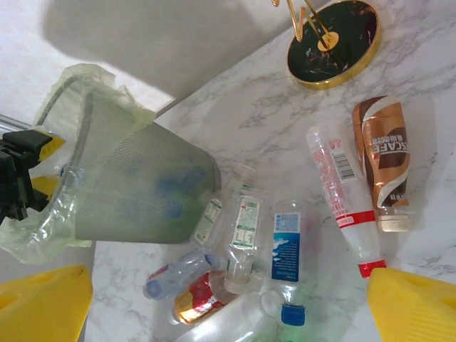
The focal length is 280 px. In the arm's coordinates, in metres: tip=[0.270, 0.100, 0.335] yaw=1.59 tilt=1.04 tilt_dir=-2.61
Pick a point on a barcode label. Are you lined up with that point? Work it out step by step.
Barcode label: at (345, 172)
Spot straight below the gripper: (408, 294)
Gap right in the image ~ -0.028 m
Gap up in the image ~ 0.140 m
Image right, in the arm's axes = (cos(yaw), sin(yaw)) = (cos(1.59), sin(1.59)) = (-0.019, 1.000)
Image up, in the arm's axes = (-sin(yaw), cos(yaw)) = (-1.000, -0.019)
Move = gap right * image right + gap up * image up = -0.028 * (-0.019, 1.000) + 0.140 * (-1.000, -0.019) = (-0.139, -0.031) m
New position = tip + move = (0.270, 0.100) + (-0.139, -0.031) = (0.131, 0.069) m
Length of the move = sqrt((-0.139)**2 + (-0.031)**2) = 0.142 m
Lined up (within 0.02 m)? 0.142 >= 0.02, so no
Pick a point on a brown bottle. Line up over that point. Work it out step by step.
Brown bottle: at (379, 124)
Spot straight below the gripper: (408, 294)
Gap right in the image ~ 0.022 m (as if seen from straight overhead; perspective puts the point's pixel left of the landing spot)
Gap up in the image ~ 0.188 m
Image right, in the arm's axes = (cos(yaw), sin(yaw)) = (cos(1.59), sin(1.59)) = (-0.019, 1.000)
Image up, in the arm's axes = (-sin(yaw), cos(yaw)) = (-1.000, -0.019)
Move = gap right * image right + gap up * image up = 0.022 * (-0.019, 1.000) + 0.188 * (-1.000, -0.019) = (-0.188, 0.018) m
New position = tip + move = (0.270, 0.100) + (-0.188, 0.018) = (0.082, 0.118) m
Length of the move = sqrt((-0.188)**2 + 0.018**2) = 0.189 m
Lined up to begin with (within 0.02 m)? 0.189 >= 0.02, so no
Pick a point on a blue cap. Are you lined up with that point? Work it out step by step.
Blue cap: at (293, 313)
Spot straight below the gripper: (408, 294)
Gap right in the image ~ -0.128 m
Gap up in the image ~ -0.024 m
Image right, in the arm's axes = (cos(yaw), sin(yaw)) = (cos(1.59), sin(1.59)) = (-0.019, 1.000)
Image up, in the arm's axes = (-sin(yaw), cos(yaw)) = (-1.000, -0.019)
Move = gap right * image right + gap up * image up = -0.128 * (-0.019, 1.000) + (-0.024) * (-1.000, -0.019) = (0.026, -0.128) m
New position = tip + move = (0.270, 0.100) + (0.026, -0.128) = (0.296, -0.028) m
Length of the move = sqrt(0.026**2 + (-0.128)**2) = 0.131 m
Lined up (within 0.02 m)? 0.131 >= 0.02, so no
